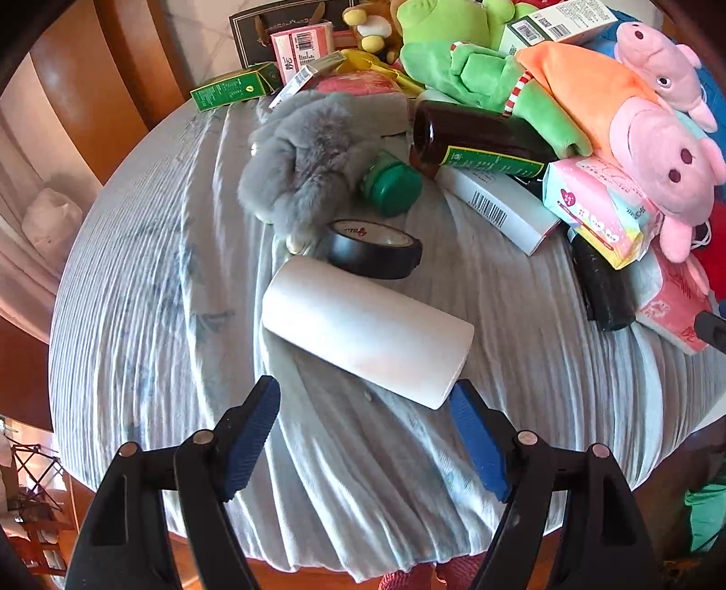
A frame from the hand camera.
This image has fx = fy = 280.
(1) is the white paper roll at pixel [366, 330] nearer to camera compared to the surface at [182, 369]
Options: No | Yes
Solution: Yes
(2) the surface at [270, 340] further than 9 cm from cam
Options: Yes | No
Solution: Yes
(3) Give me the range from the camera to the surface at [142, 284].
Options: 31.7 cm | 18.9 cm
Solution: 18.9 cm
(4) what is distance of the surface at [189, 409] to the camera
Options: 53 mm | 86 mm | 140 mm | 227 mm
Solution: 140 mm
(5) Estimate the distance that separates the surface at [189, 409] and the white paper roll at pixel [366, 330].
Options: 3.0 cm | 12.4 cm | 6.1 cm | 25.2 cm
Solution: 12.4 cm
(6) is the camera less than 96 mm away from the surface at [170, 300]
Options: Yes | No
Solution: No
